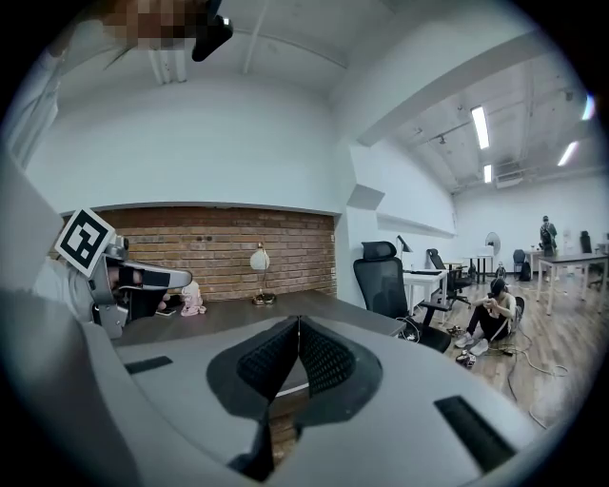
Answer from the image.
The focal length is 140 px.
Is pixel (315, 236) more than 0.5 m from where the picture was taken? Return a boolean.
=> true
what depth is pixel (404, 323) at
Tell me briefly.
=> The photo places pixel (404, 323) at a depth of 0.491 m.
Where along the depth axis is pixel (288, 122), counting from the camera? Use a full sentence.
=> The estimated depth of pixel (288, 122) from the camera is 1.108 m.
What's the camera's distance to pixel (353, 265)? Tell me briefly.
=> Pixel (353, 265) has a depth from the camera of 1.068 m.
In terms of distance from the camera, does pixel (358, 186) exceed pixel (212, 259)? Return a boolean.
=> true
Give me the direct distance from pixel (404, 323) to pixel (358, 186). Use a full sentence.
=> A string stretched from pixel (404, 323) to pixel (358, 186) would measure 1.026 m.
distance from camera to pixel (197, 234)? Tell me briefly.
=> The photo places pixel (197, 234) at a depth of 0.878 m.
